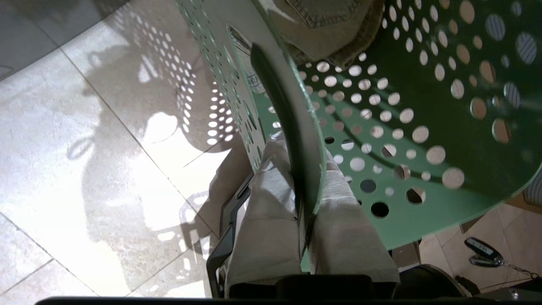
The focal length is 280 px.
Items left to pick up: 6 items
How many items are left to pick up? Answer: 6 items
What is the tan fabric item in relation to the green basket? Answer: The tan fabric item is inside the green basket.
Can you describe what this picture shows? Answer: A gripper with pale fingers is at the rim of a green plastic basket with round holes, with a light tiled floor and shadows beside it.
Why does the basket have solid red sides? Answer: The basket is actually green, and its sides are full of round holes.
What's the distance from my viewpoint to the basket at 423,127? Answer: ~280 mm
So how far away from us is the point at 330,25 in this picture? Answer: ~341 mm
